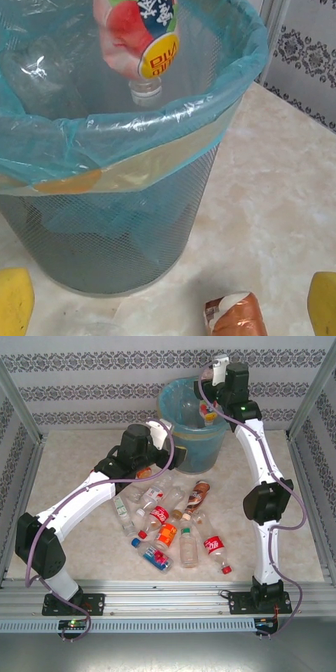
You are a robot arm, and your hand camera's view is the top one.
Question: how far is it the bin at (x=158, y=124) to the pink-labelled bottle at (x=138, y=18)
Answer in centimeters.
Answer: About 10.9 cm

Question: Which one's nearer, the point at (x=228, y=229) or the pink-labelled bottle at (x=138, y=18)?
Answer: The pink-labelled bottle at (x=138, y=18)

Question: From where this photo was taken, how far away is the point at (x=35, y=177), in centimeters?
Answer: About 17.9 cm

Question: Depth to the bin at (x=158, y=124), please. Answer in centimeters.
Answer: About 17.6 cm

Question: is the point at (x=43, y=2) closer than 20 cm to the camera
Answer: No

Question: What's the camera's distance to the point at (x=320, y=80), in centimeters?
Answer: About 66.7 cm

